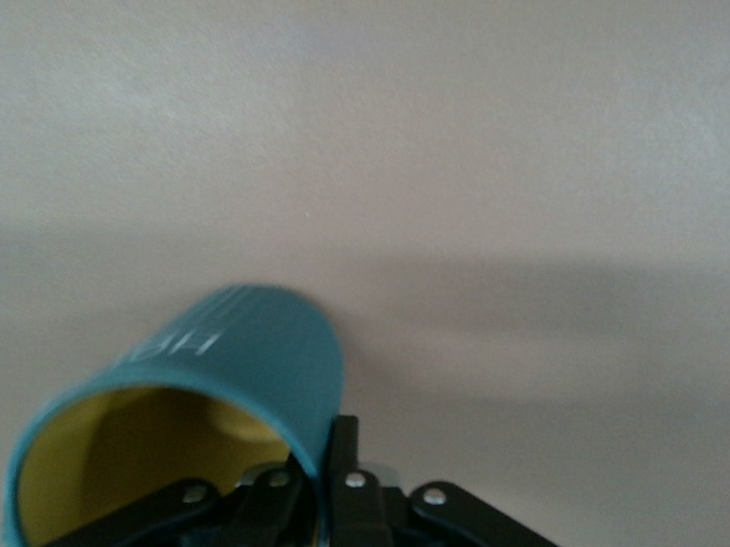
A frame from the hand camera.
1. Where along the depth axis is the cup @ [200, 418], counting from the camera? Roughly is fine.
20 cm
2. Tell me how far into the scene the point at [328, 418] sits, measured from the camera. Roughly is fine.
15 cm
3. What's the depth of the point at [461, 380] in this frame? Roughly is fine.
21 cm
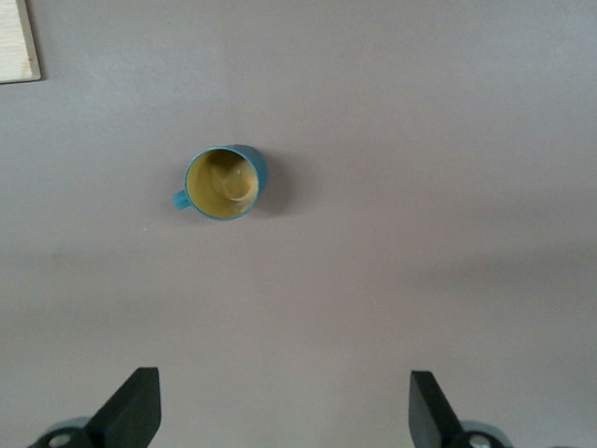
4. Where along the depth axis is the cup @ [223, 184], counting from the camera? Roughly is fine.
57 cm
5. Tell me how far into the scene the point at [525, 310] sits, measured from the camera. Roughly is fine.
58 cm
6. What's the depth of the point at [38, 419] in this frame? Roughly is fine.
68 cm
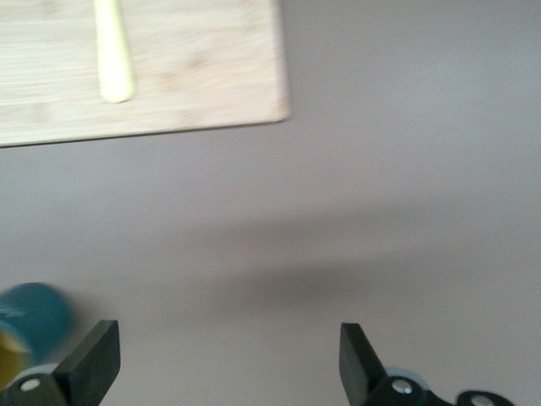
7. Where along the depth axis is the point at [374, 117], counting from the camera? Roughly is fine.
41 cm
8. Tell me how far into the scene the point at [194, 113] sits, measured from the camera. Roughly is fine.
38 cm
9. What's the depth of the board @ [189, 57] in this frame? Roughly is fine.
37 cm
